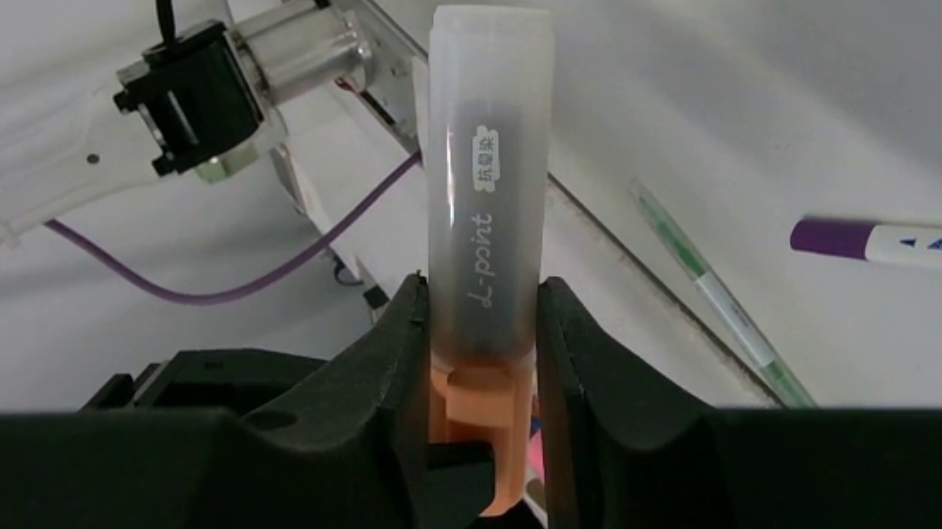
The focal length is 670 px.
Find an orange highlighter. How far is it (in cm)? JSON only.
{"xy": [490, 94], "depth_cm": 11.8}
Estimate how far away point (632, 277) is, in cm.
36.0
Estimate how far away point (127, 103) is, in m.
0.41
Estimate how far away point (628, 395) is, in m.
0.08
